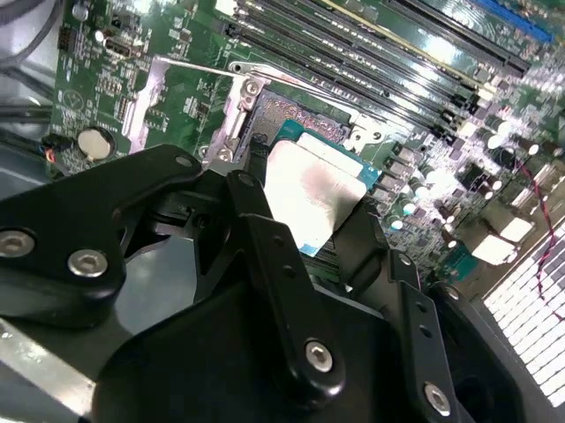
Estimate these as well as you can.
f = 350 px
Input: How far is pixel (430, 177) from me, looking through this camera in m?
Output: 0.225
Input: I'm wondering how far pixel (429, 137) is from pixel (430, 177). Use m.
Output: 0.025
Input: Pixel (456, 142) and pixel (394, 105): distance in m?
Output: 0.042
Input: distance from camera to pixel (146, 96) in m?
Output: 0.158
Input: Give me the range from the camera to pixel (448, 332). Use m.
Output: 0.103
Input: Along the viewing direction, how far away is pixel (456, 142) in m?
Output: 0.202
